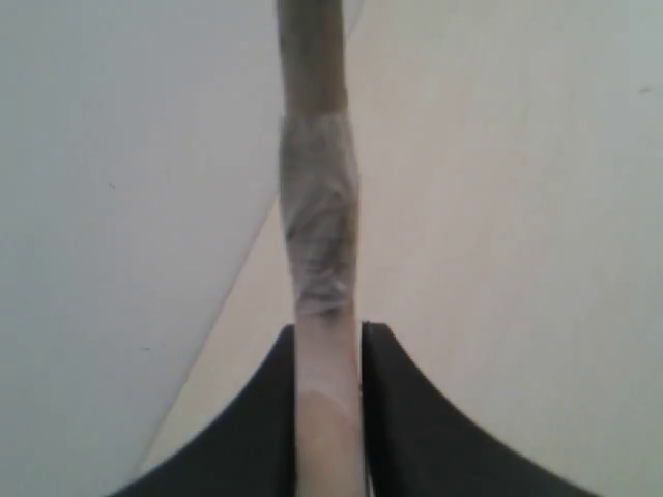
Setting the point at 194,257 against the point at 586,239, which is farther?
the point at 194,257

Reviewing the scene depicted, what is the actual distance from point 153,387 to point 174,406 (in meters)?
0.024

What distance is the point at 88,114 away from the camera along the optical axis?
320 millimetres

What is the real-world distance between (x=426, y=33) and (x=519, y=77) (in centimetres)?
11.8

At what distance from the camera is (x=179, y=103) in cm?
36.8

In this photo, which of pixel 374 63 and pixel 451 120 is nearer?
pixel 451 120

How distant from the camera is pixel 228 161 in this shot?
15.94 inches

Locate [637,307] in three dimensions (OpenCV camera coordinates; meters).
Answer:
(0.136, 0.036, 0.227)

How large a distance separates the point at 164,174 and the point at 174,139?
1.05 inches

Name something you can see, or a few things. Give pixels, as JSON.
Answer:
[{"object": "brush", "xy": [319, 229]}]

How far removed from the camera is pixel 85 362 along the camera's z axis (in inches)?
13.17

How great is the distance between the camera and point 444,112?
0.370 metres

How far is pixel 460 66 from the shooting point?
1.250ft

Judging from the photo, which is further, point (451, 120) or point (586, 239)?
point (451, 120)

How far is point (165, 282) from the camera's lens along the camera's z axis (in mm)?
373

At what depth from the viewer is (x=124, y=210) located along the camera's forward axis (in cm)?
34.4

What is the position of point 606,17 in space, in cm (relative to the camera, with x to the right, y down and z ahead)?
(16.8, -12.7, 31.3)

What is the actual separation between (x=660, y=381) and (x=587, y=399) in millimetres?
29
